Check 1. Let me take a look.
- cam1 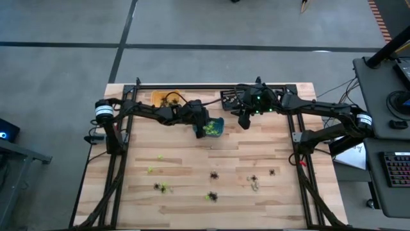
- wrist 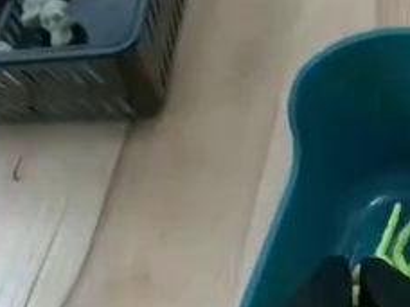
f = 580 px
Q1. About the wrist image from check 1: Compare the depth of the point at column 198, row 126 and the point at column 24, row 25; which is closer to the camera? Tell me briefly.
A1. The point at column 198, row 126 is closest.

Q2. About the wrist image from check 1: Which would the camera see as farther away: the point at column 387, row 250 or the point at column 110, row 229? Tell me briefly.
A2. The point at column 110, row 229, by depth.

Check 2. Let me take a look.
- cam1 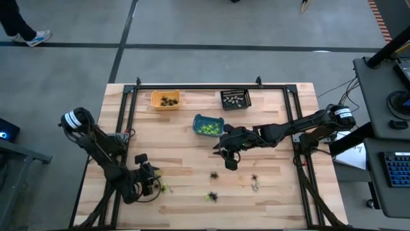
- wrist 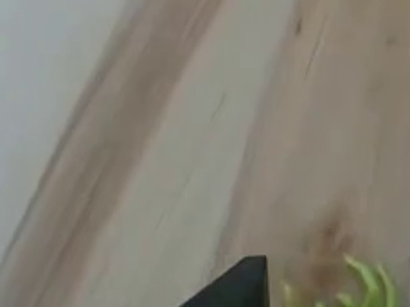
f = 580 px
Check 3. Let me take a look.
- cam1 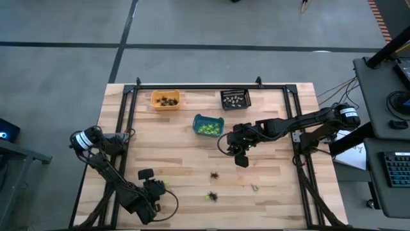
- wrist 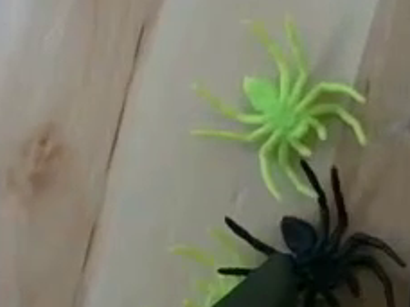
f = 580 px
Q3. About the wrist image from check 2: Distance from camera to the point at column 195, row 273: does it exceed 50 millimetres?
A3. yes

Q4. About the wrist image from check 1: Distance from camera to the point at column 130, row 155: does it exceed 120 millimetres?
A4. yes

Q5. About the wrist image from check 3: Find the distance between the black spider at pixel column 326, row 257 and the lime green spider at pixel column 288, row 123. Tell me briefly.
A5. It's about 27 millimetres.

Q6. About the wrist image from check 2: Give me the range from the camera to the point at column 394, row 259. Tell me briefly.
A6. The point at column 394, row 259 sits about 109 millimetres away.

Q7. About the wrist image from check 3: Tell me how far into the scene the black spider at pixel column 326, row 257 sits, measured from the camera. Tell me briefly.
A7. 108 millimetres from the camera.

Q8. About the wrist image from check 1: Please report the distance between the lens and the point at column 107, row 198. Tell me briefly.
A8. I'd say 210 millimetres.

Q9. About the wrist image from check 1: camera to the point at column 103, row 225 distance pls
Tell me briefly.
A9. About 205 millimetres.

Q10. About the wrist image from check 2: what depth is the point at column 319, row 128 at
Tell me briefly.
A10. 126 millimetres or so.

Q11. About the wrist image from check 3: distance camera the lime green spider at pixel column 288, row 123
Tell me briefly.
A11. Roughly 112 millimetres from the viewpoint.

